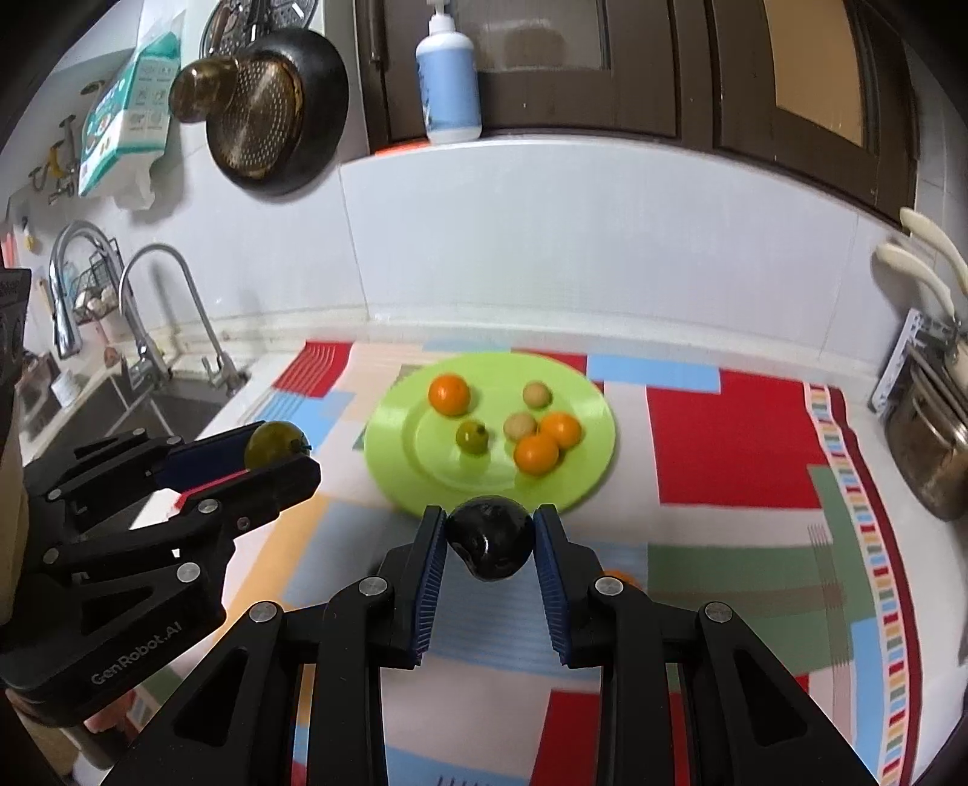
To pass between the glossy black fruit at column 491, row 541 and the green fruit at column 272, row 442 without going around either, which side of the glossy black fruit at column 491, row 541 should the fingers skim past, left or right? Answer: left
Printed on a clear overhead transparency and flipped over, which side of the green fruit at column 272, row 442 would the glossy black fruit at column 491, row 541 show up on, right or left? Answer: left
